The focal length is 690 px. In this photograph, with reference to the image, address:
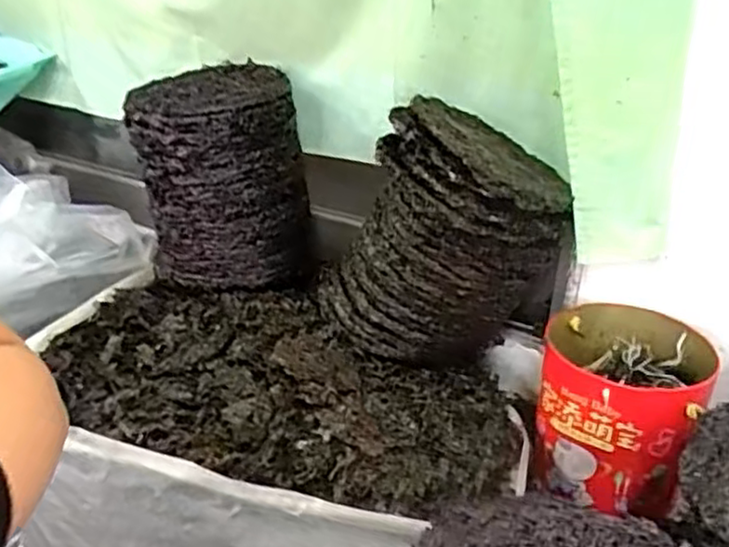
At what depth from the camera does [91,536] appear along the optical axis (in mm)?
596

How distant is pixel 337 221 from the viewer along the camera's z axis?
1027mm

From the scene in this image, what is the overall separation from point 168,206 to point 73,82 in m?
0.418

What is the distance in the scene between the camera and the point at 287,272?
2.961ft

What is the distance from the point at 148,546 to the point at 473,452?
318mm

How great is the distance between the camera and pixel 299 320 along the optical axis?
0.807m

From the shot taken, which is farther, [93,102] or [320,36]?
[93,102]

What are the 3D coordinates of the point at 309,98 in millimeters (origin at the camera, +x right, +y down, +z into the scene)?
(-75, -237, 925)

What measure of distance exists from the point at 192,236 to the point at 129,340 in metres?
0.148

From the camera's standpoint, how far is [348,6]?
0.837 metres

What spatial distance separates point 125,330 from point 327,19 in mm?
453

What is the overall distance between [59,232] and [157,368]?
30.7 centimetres

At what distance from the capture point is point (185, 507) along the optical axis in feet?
1.869

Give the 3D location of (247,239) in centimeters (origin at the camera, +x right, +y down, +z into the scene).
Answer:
(-14.3, -4.2, 84.2)

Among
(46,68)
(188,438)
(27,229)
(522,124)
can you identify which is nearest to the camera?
(188,438)

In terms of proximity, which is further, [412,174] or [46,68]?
[46,68]

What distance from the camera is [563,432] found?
0.722m

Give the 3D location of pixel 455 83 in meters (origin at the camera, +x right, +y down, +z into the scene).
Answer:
(0.110, -0.230, 0.830)

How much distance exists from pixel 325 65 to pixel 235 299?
1.060 ft

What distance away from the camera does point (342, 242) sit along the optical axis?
3.377 feet

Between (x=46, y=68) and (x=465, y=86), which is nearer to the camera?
(x=465, y=86)

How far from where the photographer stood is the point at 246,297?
0.871 metres

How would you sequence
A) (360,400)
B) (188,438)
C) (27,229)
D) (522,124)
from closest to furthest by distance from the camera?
(188,438) < (360,400) < (522,124) < (27,229)
